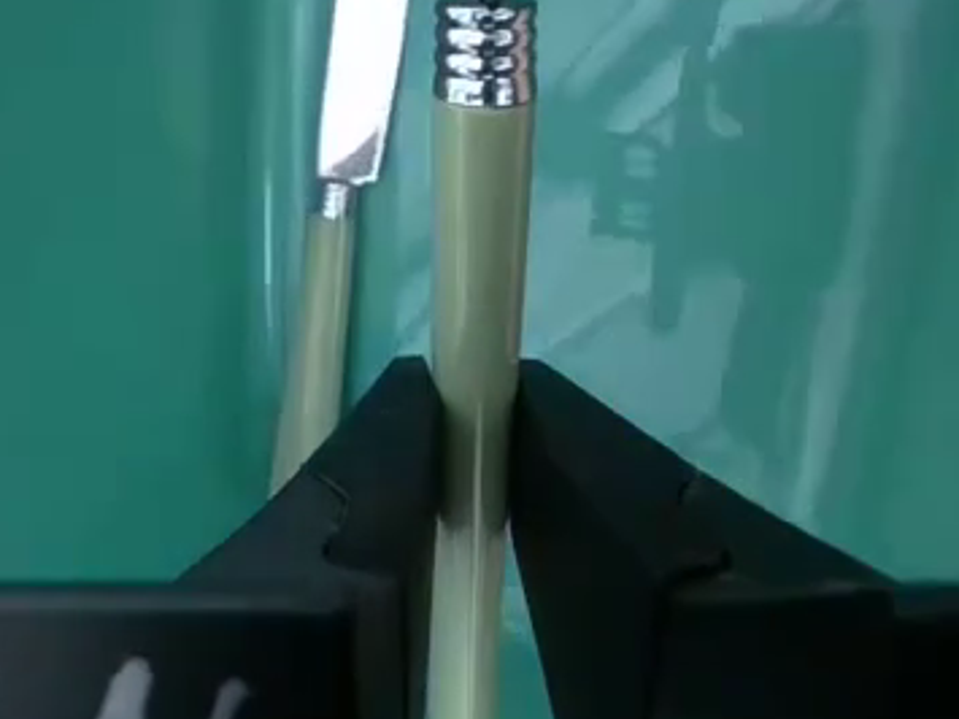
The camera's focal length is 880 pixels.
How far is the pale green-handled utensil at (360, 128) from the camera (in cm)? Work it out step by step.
Actual size ≈ 1.6 cm
Opposite edges: (322, 124), (387, 132)
Apparent size = sqrt((387 - 322)^2 + (132 - 124)^2) = 65 px
Distance = focal length * actual size / apparent size = 880 * 1.6 / 65 = 21.7 cm
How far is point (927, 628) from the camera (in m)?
0.035
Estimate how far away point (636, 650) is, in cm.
6.3
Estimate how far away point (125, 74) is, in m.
0.192
